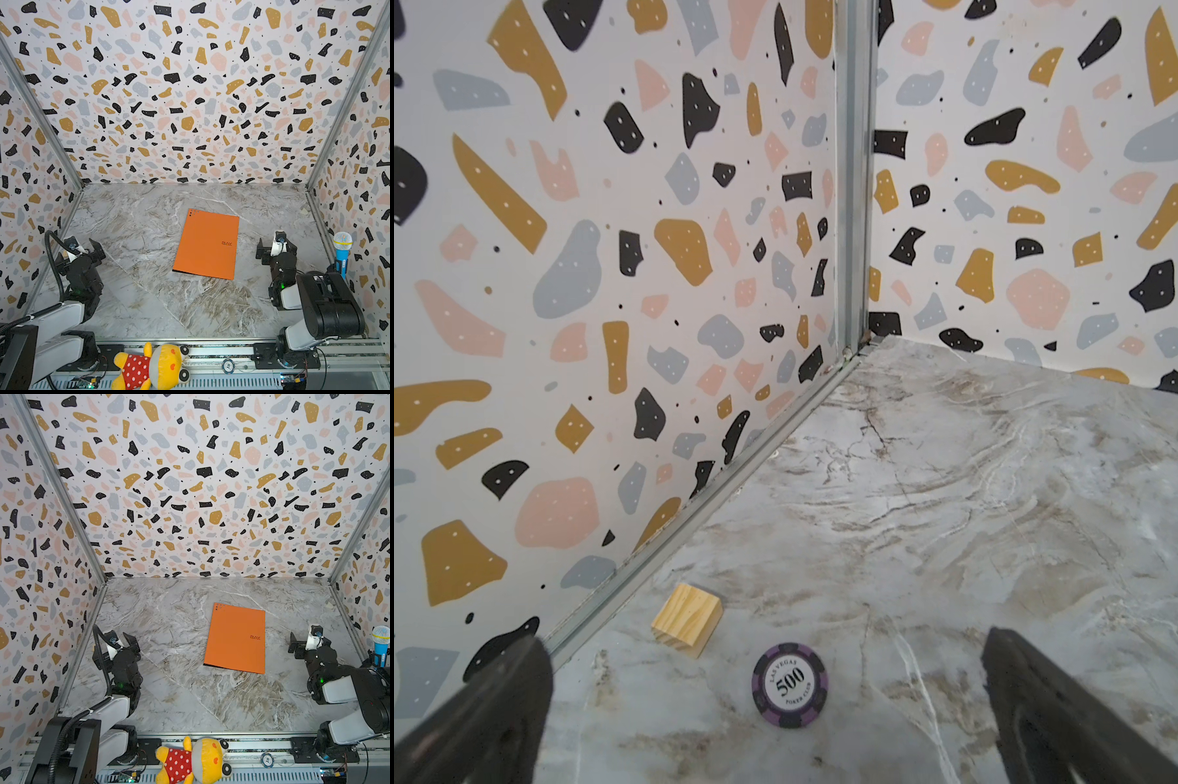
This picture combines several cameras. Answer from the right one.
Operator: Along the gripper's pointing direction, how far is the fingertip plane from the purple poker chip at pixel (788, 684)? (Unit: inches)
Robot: 3.3 inches.
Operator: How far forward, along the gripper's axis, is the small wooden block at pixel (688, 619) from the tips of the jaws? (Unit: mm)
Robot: 116 millimeters.
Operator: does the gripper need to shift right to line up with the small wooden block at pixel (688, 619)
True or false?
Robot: False.
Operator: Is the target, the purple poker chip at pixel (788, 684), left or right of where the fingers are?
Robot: Right.
